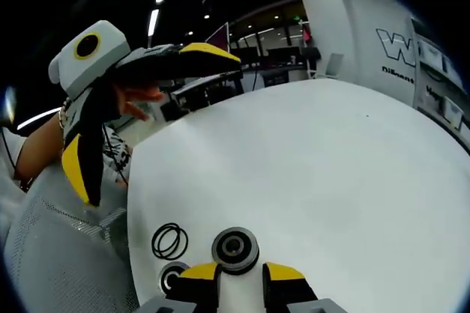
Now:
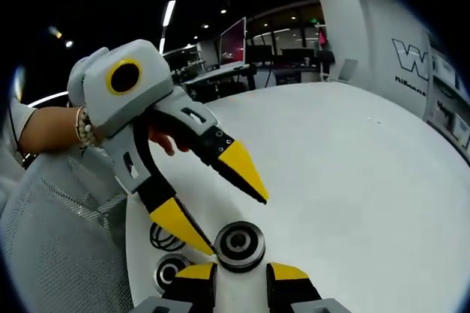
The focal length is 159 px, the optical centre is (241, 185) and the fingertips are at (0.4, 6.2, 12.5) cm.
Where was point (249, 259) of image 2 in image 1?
[244, 262]
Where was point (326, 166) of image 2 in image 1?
[316, 164]
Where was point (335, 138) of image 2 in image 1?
[324, 136]
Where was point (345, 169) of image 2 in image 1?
[335, 166]
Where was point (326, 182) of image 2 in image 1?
[317, 180]
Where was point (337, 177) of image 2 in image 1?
[328, 174]
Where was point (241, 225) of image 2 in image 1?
[235, 231]
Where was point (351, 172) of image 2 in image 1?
[342, 168]
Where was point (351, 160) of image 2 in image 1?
[341, 157]
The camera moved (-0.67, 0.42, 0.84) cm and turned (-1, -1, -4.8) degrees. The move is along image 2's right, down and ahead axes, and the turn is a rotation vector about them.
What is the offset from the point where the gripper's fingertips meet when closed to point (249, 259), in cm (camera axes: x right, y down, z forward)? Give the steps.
Same point in image 1: (244, 262)
Lens distortion: small
Corrected for the turn = (244, 262) rotated by (1, 1, 4.8) degrees = (240, 259)
Parallax in x = 240 − 249 = -9 px, too small to triangulate
Estimated depth ≈ 11.0 cm
Right of the camera ≈ 0.5 cm
Down from the camera ≈ 5.6 cm
From the fingertips = (right, down, depth) − fingertips = (0.5, 5.6, 11.0) − (0.4, 6.2, 12.5) = (0.1, -0.6, -1.5) cm
Between the fingers? yes
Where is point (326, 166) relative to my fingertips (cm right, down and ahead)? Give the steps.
Same point in image 1: (316, 164)
Lens distortion: too large to triangulate
Estimated depth ≈ 19.5 cm
Right of the camera ≈ 11.6 cm
Down from the camera ≈ -2.5 cm
From the fingertips = (right, down, depth) − fingertips = (11.6, -2.5, 19.5) − (0.4, 6.2, 12.5) = (11.2, -8.7, 7.0) cm
Between the fingers? no
